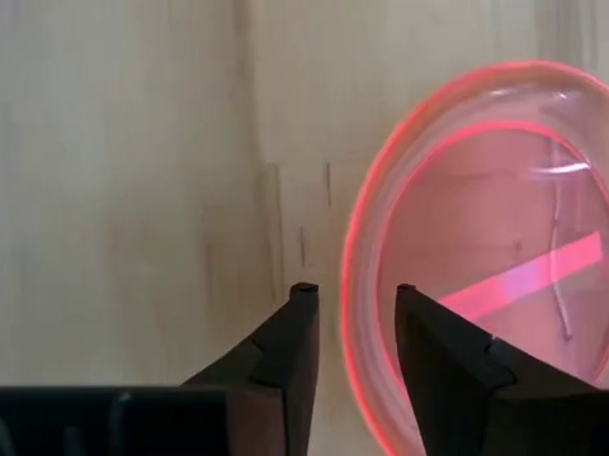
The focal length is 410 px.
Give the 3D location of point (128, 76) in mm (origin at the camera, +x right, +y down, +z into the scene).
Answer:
(-49, -42, 117)

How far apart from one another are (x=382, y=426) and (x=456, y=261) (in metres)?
0.063

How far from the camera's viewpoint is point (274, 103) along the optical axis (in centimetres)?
12.9

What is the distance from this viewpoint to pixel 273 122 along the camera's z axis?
12.9 centimetres

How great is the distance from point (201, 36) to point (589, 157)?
0.158 meters

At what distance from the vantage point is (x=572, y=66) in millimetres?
166

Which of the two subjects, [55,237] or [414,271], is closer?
[55,237]

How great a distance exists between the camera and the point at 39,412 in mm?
36

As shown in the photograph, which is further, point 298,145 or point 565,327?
point 565,327

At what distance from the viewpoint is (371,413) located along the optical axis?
13.7 centimetres

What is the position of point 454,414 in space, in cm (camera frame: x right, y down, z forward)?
(2.6, 3.3, 7.0)

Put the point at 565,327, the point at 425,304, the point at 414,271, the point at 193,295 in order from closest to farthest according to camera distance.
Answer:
1. the point at 425,304
2. the point at 193,295
3. the point at 414,271
4. the point at 565,327

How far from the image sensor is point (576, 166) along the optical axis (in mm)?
164

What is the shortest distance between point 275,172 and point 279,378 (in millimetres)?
79

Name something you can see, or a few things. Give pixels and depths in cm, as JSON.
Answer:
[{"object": "translucent pink plate", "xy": [517, 241], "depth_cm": 15.5}]

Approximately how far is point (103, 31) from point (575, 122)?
0.175 m

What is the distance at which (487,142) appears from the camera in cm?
15.2

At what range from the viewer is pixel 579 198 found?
164 millimetres
